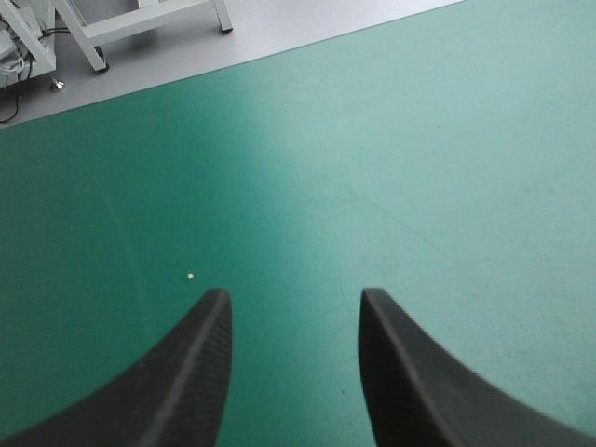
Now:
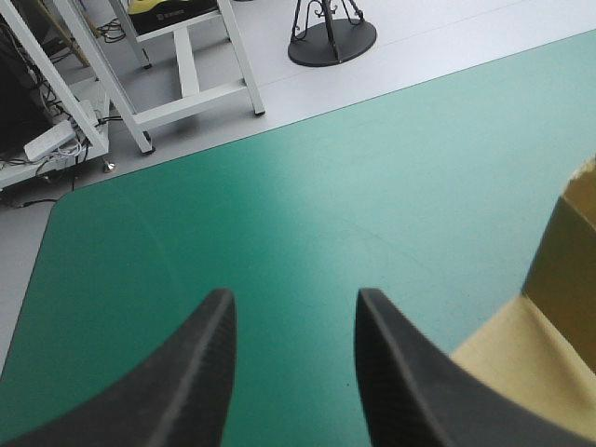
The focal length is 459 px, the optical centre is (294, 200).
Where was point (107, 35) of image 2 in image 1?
out of view
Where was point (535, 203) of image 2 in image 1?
[563, 171]
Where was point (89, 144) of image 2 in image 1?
[33, 60]
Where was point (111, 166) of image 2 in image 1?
[60, 84]
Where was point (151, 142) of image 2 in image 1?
[104, 59]
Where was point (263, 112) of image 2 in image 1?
[230, 29]
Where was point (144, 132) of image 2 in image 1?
[96, 47]
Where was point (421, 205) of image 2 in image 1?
[429, 167]
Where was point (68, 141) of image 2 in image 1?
[8, 55]
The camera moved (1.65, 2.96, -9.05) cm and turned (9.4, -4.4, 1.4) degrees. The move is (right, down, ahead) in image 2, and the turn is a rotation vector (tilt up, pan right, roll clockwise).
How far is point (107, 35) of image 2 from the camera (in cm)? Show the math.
Same point in image 1: out of view, so can't triangulate
Depth ~ 362.0 cm
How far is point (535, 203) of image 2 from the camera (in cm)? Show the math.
Same point in image 1: (563, 171)
Lens distortion: small
Without the rotation = (563, 171) rotated by (-9.4, 4.4, -1.4) degrees = (613, 240)
Disparity in x = 613 - 535 = 78 px
Pixels from centre = 613 - 294 = 319 px
Depth = (focal length * move right - pixels from centre * move ahead) / disparity = (459 * 1.65 - 319 * (-9.05)) / 78 = (757.35 - (-2886.95)) / 78 = 3644.3 / 78 = 46.7 cm
